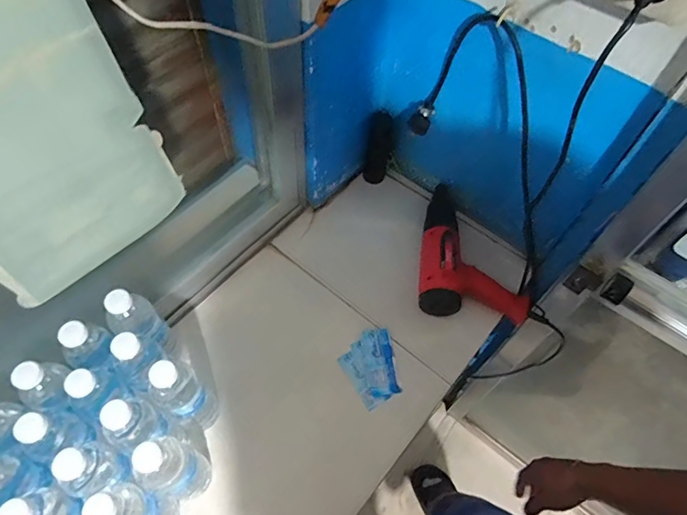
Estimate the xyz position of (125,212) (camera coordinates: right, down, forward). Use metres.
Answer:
(-0.264, -0.055, 0.563)

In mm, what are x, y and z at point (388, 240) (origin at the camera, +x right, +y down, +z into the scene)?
(89, -33, 908)

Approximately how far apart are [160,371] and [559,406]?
1.520 metres

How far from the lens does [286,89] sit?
2.260ft

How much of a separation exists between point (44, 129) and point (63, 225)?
0.390 feet

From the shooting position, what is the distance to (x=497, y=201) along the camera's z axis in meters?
0.859

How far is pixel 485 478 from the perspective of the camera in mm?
1417

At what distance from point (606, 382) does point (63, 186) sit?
1.767 metres

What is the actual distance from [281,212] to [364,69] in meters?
0.296

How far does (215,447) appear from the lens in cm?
68.1

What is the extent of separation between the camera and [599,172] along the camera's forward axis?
2.245 feet

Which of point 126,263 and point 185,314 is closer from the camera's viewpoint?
point 126,263

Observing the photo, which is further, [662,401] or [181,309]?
[662,401]

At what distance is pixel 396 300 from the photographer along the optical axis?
83.7cm

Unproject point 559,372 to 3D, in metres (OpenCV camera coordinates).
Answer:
(0.776, 0.413, 1.669)

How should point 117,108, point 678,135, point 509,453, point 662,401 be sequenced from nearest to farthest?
point 117,108 < point 678,135 < point 509,453 < point 662,401

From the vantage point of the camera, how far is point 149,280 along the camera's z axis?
73.1 cm

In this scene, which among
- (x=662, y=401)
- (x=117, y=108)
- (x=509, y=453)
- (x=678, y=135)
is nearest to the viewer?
(x=117, y=108)

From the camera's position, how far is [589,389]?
5.417 feet

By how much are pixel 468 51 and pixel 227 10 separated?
1.176 ft

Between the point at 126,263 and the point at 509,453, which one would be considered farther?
the point at 509,453

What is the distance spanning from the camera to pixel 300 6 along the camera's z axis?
1.911 ft

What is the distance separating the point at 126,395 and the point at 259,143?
47.9 centimetres
